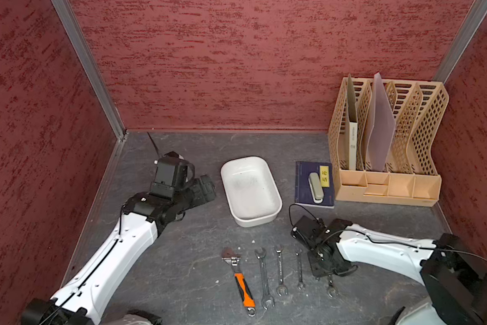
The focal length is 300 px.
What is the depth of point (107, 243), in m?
0.493
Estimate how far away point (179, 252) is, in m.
0.916
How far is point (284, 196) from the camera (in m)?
1.040
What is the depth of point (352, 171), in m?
1.005
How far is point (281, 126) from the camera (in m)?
1.261
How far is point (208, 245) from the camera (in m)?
0.930
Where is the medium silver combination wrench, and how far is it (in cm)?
(282, 290), 84.2 cm
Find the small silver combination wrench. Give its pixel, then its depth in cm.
(301, 283), 86.0 cm
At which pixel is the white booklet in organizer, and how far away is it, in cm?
(354, 126), 85.8 cm
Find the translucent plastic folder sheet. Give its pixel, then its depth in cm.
(380, 137), 97.5 cm
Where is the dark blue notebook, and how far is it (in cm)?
(303, 195), 103.5 cm
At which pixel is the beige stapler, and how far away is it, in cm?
(314, 181), 103.5 cm
